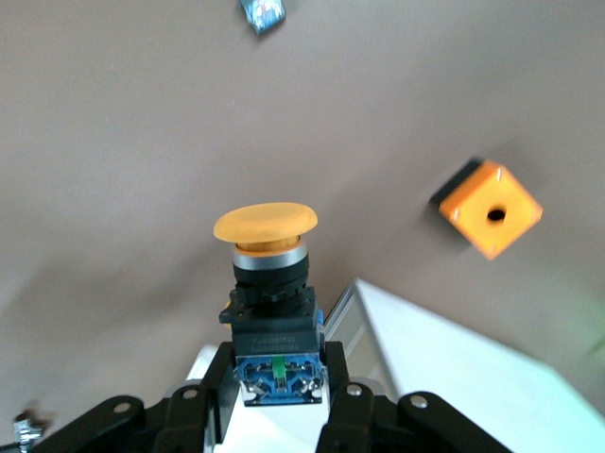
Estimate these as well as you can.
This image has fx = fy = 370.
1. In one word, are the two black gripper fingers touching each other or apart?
Apart
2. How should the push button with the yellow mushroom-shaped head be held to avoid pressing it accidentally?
By the sides of its body
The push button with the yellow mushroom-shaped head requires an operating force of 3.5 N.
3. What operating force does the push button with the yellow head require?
The push button requires an operating force of 3.5 N.
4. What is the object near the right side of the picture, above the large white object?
It is an orange box with a black base and a round hole in its face.
5. Which has the lower depth value, the spot at x=63, y=188 or the button near x=267, y=275?
button near x=267, y=275
6. Looking from the camera, how much further away is the spot at x=100, y=243 than the spot at x=531, y=50 in inches? Just the number.
2.7
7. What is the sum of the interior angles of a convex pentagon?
540 degrees
